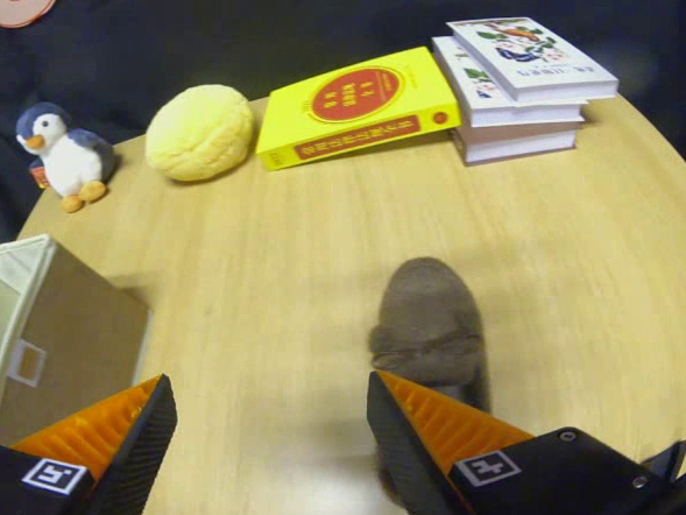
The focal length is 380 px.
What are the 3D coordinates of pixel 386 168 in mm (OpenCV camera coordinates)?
(55, -122, 452)

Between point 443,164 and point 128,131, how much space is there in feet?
2.460

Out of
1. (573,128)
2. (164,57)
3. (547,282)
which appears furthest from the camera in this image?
(164,57)

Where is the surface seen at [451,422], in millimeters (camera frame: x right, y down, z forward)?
(36, 59, 107)

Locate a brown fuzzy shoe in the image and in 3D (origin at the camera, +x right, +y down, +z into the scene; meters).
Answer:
[430, 322], at (0.063, 0.053, 0.265)

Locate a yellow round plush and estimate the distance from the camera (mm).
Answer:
(202,131), 443 mm

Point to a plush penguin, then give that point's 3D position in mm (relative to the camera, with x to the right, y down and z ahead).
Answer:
(69,155), at (-453, -193, 500)

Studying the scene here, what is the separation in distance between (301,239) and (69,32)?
71.4 cm

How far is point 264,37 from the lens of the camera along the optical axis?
57.0 centimetres

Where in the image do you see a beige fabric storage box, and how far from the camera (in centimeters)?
(25, 347), 21.2 centimeters

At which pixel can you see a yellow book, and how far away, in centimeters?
(354, 105), 45.4 centimeters

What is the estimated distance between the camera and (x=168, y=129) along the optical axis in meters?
0.442

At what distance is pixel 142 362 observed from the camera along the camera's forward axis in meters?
0.360

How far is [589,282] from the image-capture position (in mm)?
308

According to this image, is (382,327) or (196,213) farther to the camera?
(196,213)

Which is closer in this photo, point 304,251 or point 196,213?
point 304,251

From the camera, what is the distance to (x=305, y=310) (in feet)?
1.211

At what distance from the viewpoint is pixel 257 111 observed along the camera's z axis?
0.593 m

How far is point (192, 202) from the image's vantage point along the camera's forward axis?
19.54 inches

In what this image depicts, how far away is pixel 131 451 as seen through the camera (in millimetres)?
82

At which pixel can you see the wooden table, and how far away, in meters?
(585, 260), 0.322 meters

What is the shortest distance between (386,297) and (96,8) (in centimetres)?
77.3

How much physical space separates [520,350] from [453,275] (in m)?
0.099
